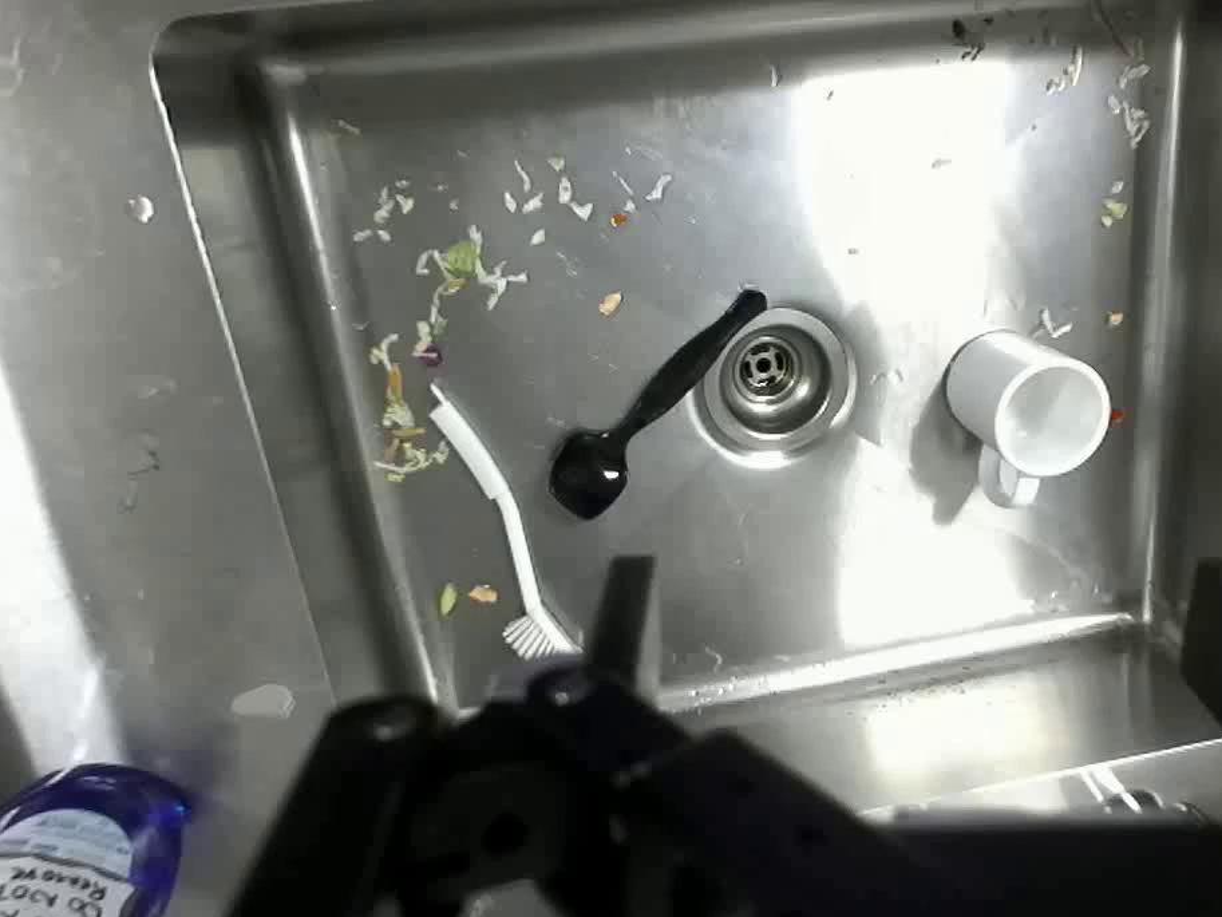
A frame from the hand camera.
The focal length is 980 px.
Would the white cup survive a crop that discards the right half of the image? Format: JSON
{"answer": "no"}
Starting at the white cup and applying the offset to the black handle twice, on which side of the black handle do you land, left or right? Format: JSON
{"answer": "left"}
